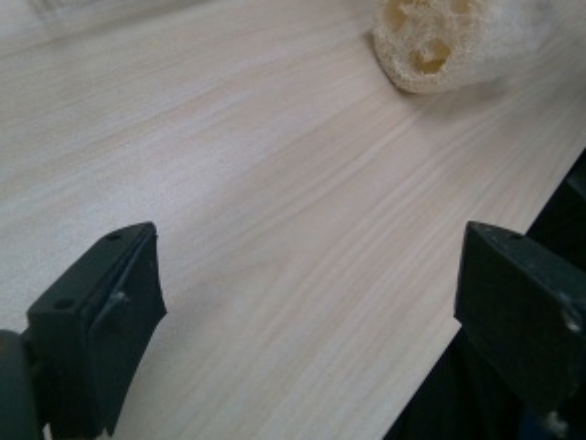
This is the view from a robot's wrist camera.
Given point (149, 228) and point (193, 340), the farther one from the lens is point (193, 340).
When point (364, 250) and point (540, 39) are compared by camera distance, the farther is point (540, 39).
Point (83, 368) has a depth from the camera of 64 mm.
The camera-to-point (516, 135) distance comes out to 275 mm.
